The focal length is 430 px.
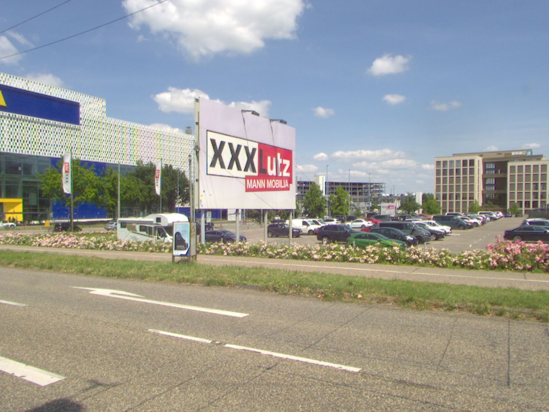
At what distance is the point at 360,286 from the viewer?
845cm

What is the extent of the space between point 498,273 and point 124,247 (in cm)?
1456

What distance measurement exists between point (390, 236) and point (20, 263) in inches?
1095

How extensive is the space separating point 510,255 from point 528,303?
5337 millimetres

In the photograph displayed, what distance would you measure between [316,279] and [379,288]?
1.44 meters

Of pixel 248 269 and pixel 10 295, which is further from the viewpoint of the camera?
pixel 248 269

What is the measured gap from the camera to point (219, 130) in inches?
705

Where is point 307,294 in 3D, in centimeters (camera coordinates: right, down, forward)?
(64, 166, 854)

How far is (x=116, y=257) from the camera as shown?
14.6m

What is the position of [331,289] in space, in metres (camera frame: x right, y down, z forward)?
(1.10, 1.55, 8.43)

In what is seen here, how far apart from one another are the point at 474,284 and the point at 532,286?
1032 millimetres

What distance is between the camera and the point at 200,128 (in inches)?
668

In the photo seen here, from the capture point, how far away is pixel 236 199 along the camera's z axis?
18.9m

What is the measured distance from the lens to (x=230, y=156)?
18.6 meters

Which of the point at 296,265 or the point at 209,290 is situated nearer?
the point at 209,290

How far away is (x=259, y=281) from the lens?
9244 mm

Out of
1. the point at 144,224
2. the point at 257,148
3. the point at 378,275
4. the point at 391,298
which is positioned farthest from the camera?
the point at 144,224

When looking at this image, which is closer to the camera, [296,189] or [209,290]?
[209,290]

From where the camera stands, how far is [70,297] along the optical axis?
26.4ft

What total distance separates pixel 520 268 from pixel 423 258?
7.96 ft

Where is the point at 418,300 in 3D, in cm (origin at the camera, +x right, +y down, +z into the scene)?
(247, 156, 757)

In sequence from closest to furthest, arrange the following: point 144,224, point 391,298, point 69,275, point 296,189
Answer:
1. point 391,298
2. point 69,275
3. point 296,189
4. point 144,224

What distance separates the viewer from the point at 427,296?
767 centimetres
